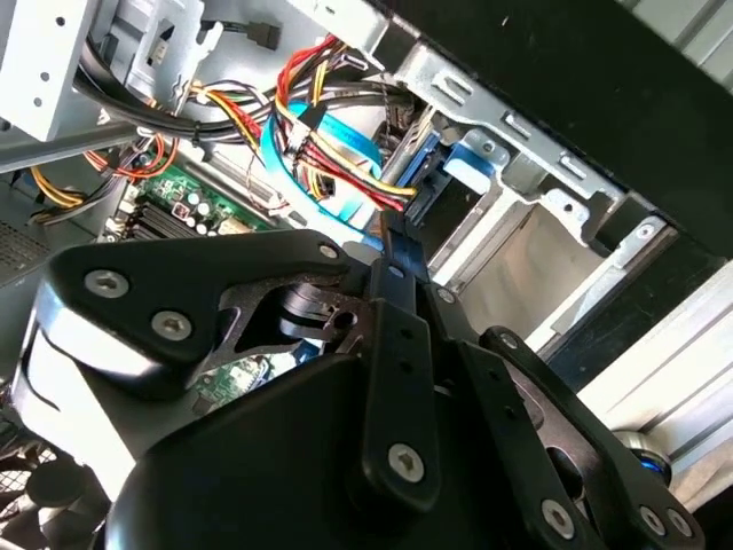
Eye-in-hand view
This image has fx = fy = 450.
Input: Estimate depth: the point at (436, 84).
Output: Seen from the camera, the point at (436, 84) lies at a depth of 136 mm.
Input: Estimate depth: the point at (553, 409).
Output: Seen from the camera, the point at (553, 409) lies at a depth of 105 mm.
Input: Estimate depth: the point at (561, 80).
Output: Seen from the camera, the point at (561, 80) lies at a depth of 127 mm.
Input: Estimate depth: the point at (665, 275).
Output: Seen from the camera, the point at (665, 275) lies at a depth of 146 mm.
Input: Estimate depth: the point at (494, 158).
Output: Seen from the camera, the point at (494, 158) lies at a depth of 153 mm.
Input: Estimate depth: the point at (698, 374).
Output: Seen from the camera, the point at (698, 374) lies at a depth of 351 mm.
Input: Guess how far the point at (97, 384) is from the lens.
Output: Relative to the camera, the point at (97, 384) sits at a depth of 71 mm.
